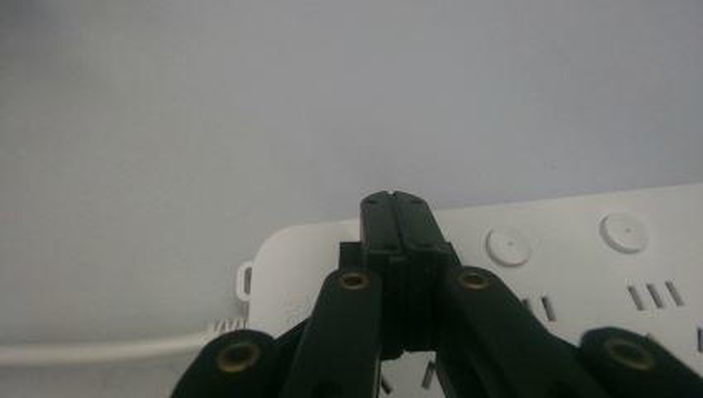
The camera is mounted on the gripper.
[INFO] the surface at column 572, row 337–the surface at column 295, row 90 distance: 17.2 cm
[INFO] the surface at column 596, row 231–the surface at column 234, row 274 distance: 13.9 cm
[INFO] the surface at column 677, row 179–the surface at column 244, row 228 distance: 20.8 cm
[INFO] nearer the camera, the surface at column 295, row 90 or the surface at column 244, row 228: the surface at column 244, row 228
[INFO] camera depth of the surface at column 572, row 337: 10.9 cm
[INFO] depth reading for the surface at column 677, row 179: 17.4 cm
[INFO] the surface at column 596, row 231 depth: 12.6 cm
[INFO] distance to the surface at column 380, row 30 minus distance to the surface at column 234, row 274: 7.9 cm
